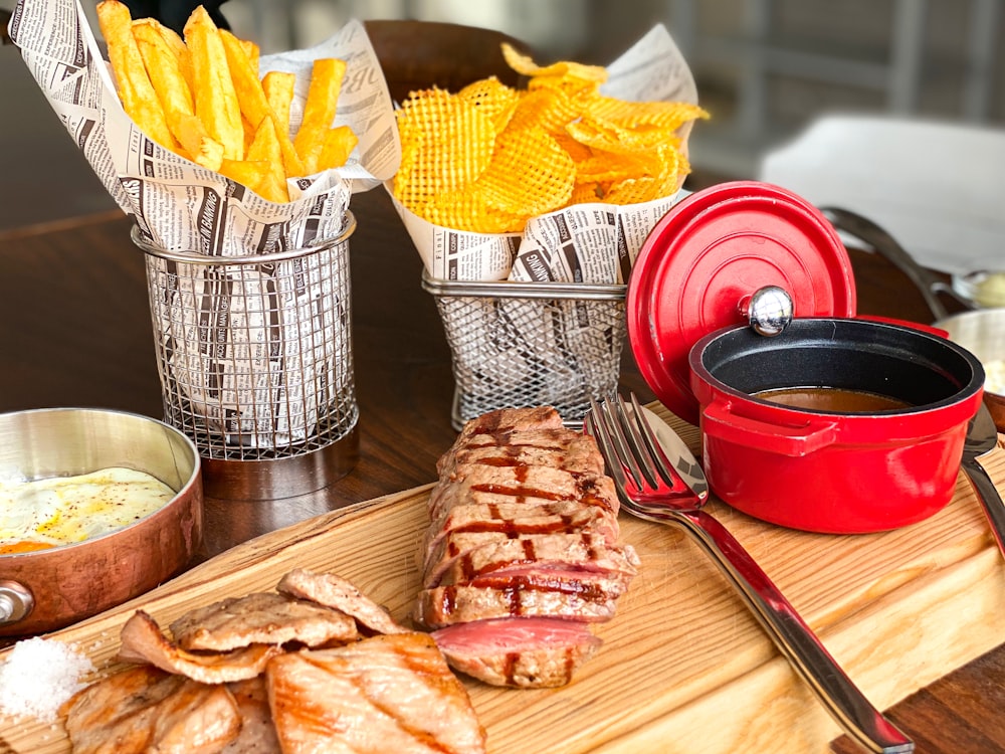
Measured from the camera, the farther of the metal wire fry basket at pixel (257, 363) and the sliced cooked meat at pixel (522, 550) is the metal wire fry basket.
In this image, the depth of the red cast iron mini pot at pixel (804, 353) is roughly 63.5 cm.
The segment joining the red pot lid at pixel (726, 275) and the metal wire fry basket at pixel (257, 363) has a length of 18.8 cm.
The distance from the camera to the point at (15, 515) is 60.3 cm.
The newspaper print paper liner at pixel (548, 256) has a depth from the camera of 66.4 cm.
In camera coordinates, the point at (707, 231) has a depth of 66.7 cm.
